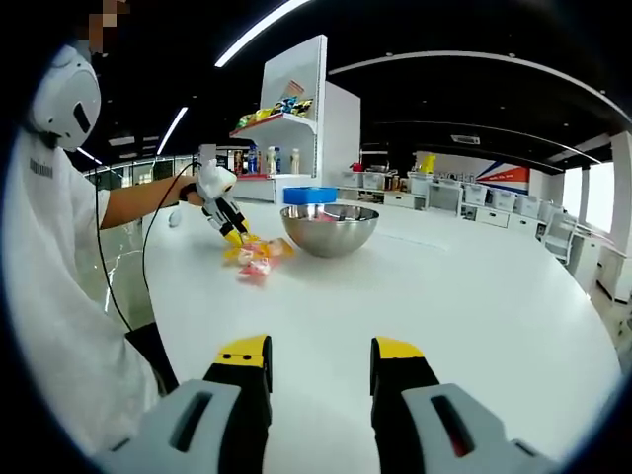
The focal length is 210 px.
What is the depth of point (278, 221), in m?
0.73
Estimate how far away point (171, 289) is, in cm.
26.0
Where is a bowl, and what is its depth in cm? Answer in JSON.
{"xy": [328, 231], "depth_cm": 33.9}
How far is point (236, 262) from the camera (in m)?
0.38
